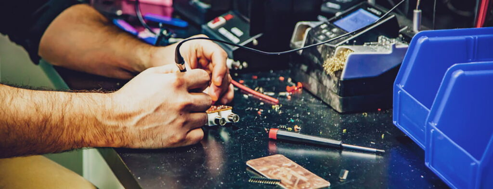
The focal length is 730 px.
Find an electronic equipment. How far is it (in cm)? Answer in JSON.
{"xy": [230, 33], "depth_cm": 125.6}
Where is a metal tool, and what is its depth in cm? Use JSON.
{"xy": [316, 140], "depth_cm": 93.5}
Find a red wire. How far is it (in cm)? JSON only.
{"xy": [254, 92], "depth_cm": 112.3}
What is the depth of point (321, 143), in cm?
93.3
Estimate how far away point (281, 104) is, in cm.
107.8
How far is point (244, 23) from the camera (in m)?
1.27
